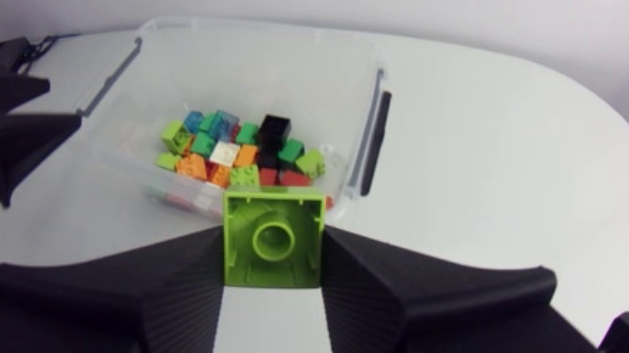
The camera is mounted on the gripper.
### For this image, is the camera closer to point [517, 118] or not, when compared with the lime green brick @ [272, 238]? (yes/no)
no

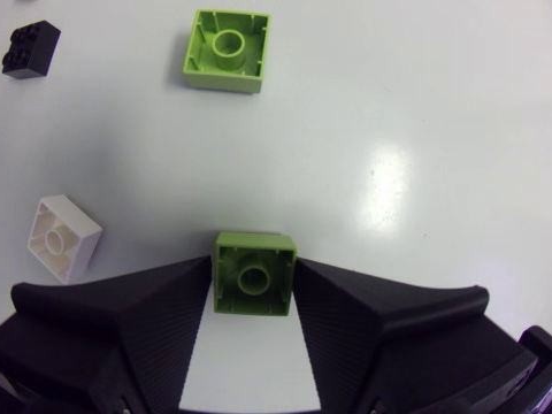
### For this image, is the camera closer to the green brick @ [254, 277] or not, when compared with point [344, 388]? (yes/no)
no

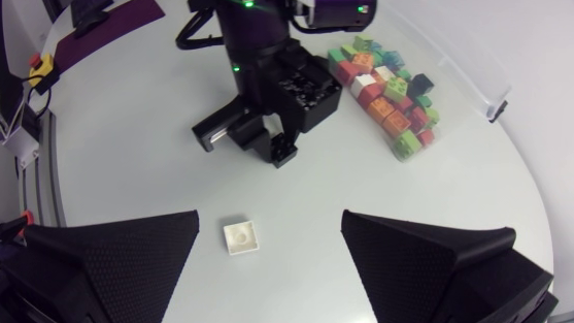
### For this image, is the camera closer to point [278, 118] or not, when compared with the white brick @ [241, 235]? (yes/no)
no

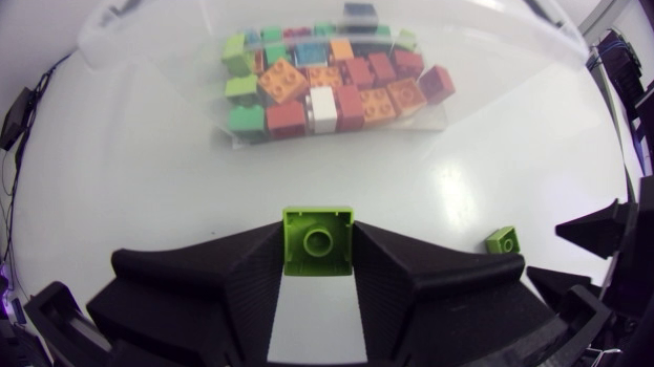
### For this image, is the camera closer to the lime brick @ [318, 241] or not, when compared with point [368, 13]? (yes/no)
yes

